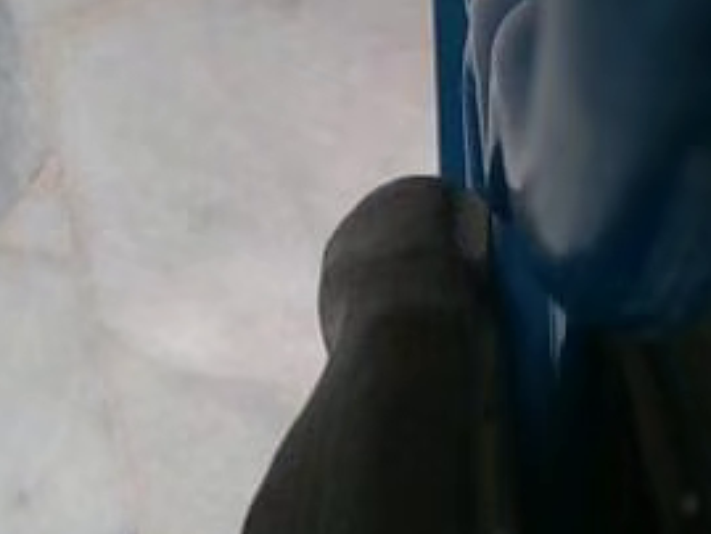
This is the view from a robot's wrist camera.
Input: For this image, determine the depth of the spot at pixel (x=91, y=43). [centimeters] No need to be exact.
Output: I'd estimate 68 cm.
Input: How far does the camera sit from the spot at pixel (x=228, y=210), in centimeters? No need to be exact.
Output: Maybe 69 cm.
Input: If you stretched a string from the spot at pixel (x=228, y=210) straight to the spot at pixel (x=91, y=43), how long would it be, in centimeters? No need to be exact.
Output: 13 cm or so.
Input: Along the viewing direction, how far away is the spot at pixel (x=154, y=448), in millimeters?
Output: The depth is 748 mm.
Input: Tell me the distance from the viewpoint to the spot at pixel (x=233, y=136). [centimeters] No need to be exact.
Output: Maybe 68 cm.
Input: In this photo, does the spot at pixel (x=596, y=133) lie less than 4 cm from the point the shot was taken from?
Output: No
